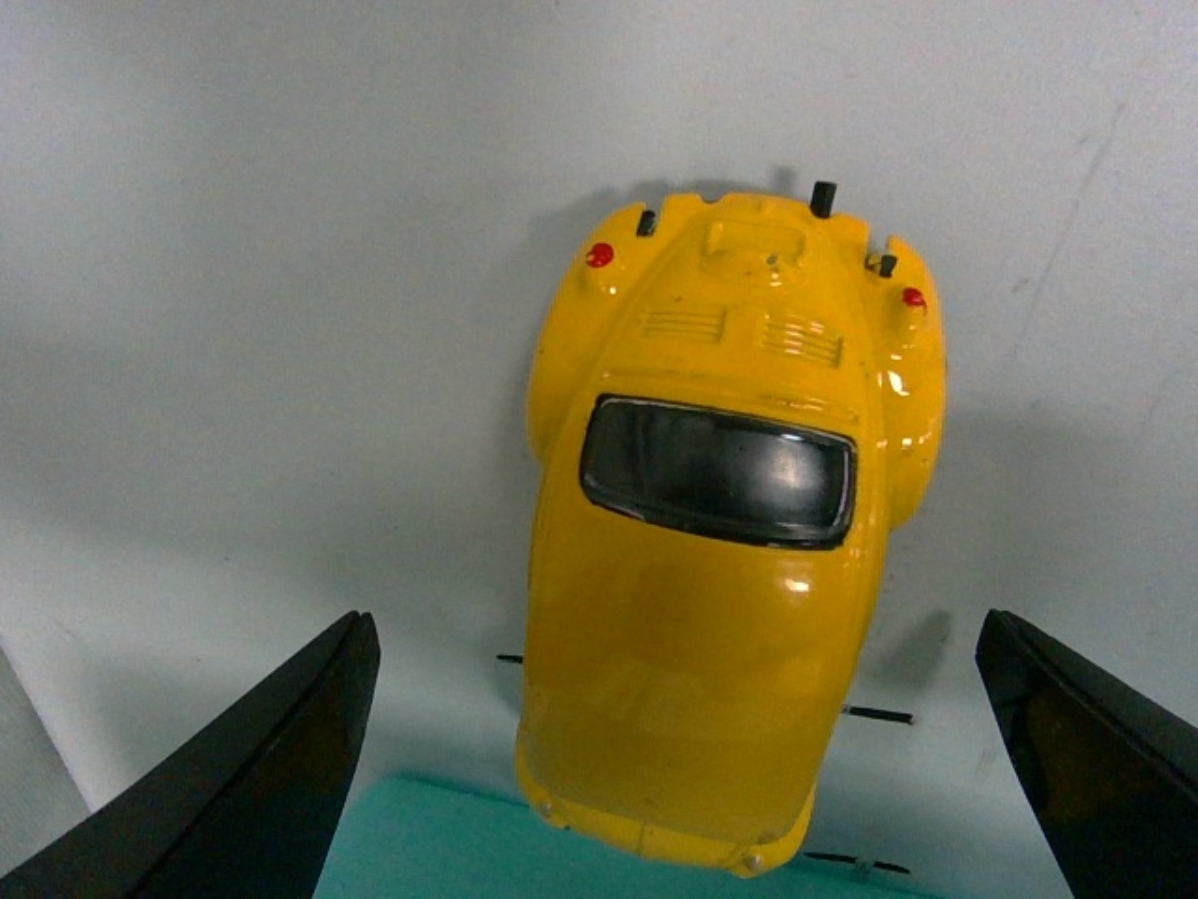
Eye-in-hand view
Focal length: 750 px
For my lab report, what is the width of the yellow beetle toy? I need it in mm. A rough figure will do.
37

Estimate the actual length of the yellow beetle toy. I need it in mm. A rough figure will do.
88

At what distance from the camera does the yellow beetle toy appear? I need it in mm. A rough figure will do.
75

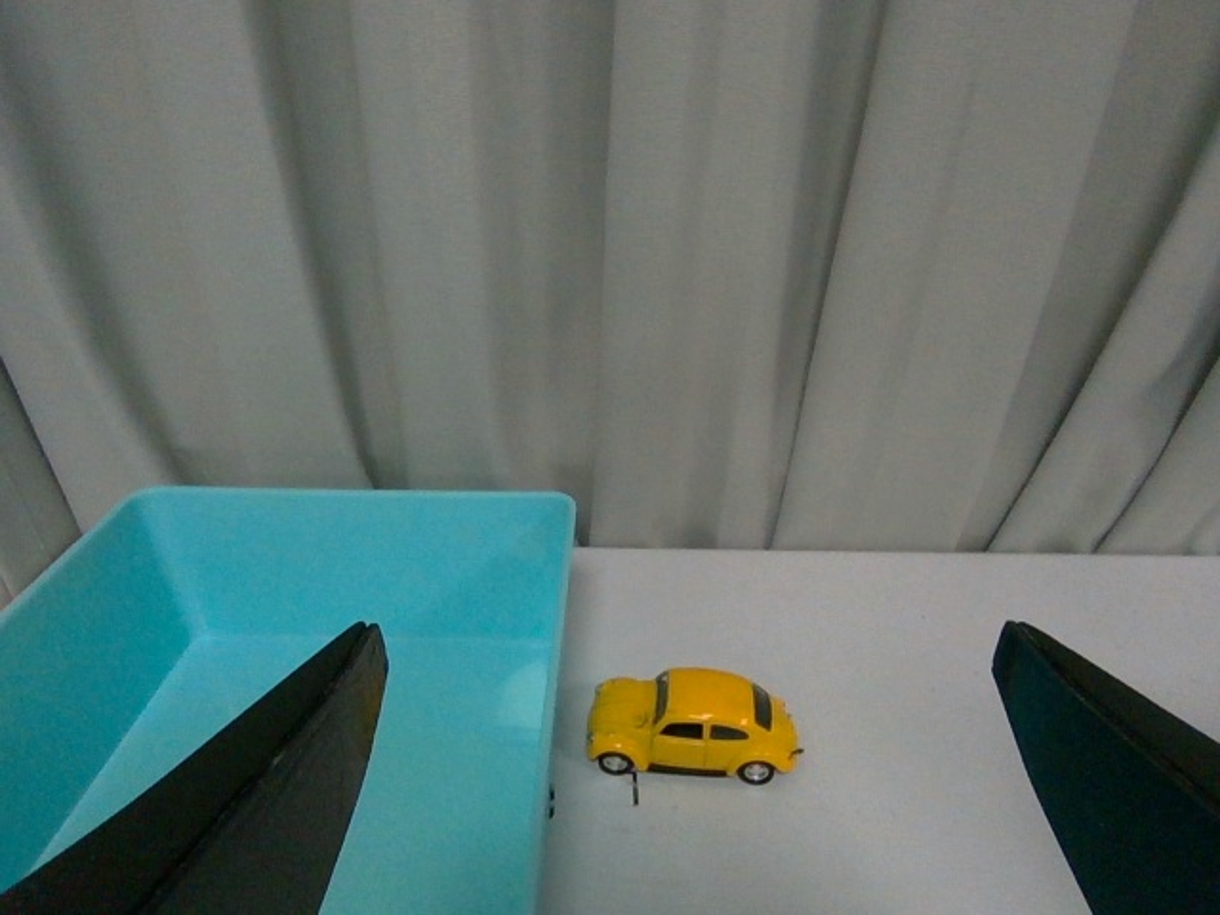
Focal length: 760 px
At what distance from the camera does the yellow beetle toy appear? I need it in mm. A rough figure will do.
364

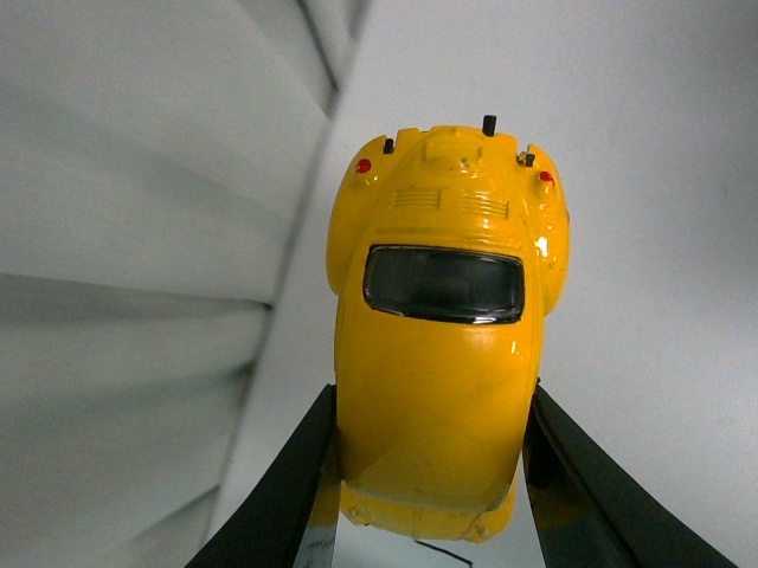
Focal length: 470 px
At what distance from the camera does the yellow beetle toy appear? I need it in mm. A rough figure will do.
78

